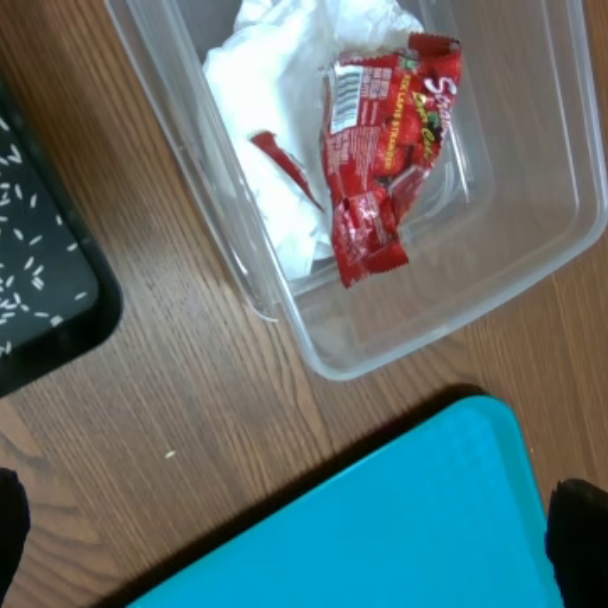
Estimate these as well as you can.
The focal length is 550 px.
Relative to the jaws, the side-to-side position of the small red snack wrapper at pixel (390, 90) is 49 millimeters right.
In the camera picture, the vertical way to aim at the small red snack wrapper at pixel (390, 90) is up.
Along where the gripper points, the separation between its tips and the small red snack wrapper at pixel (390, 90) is 215 millimeters.
